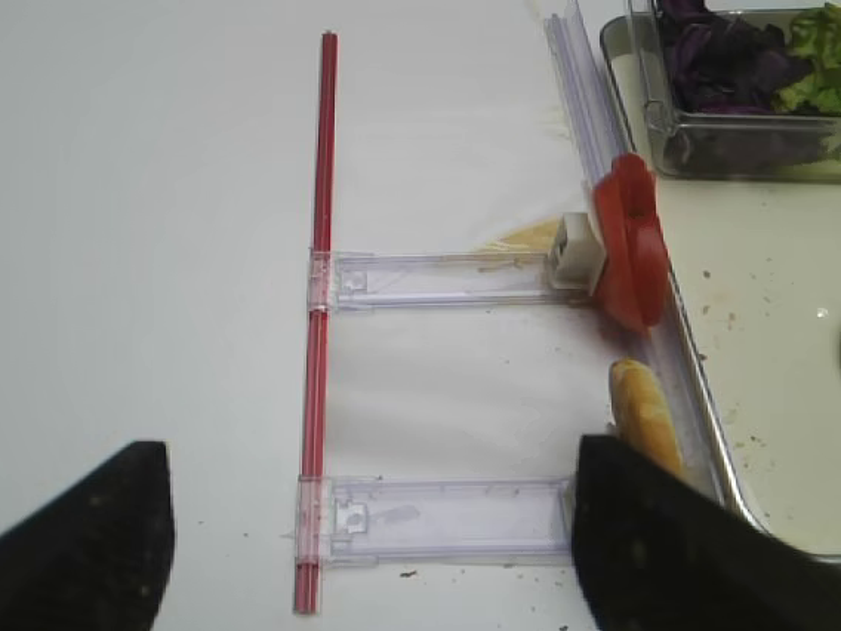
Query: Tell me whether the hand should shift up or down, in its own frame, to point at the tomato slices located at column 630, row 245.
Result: down
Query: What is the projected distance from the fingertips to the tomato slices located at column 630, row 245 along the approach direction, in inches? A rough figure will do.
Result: 9
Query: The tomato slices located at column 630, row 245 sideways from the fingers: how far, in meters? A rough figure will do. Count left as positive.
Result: -0.12
